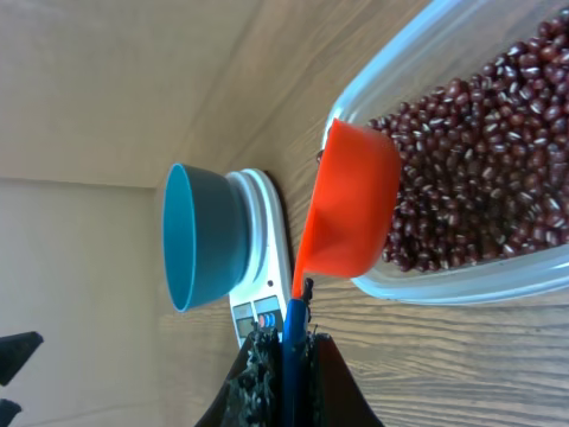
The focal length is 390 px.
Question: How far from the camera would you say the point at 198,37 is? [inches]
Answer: 22.2

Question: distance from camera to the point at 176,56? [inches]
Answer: 23.7

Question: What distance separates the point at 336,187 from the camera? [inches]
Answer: 5.2

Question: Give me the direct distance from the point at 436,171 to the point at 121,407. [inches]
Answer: 46.2

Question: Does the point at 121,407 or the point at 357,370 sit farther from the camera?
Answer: point at 121,407

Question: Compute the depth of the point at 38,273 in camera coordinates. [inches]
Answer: 40.9

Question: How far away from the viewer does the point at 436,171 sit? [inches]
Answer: 7.6

